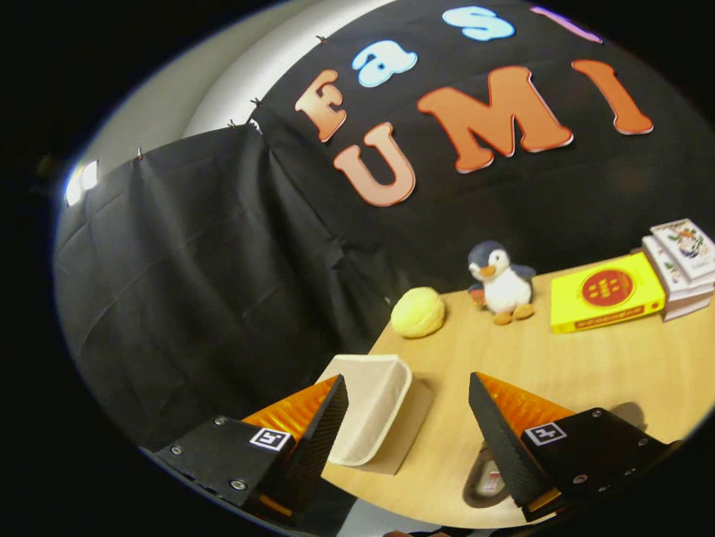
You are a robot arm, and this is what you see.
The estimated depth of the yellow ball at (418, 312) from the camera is sixty-six centimetres.
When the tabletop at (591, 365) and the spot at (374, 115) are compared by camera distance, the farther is the spot at (374, 115).
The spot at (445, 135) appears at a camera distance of fifty-nine centimetres.
